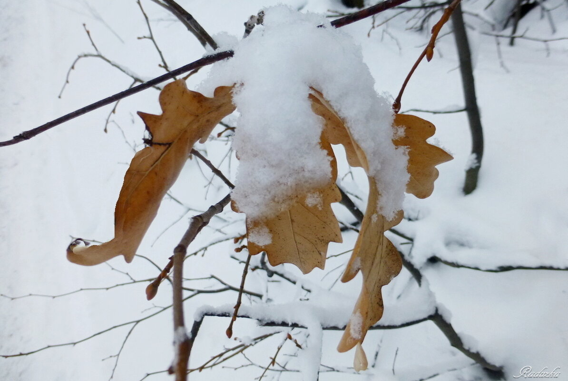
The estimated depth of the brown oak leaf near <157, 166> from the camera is 17.0 cm.
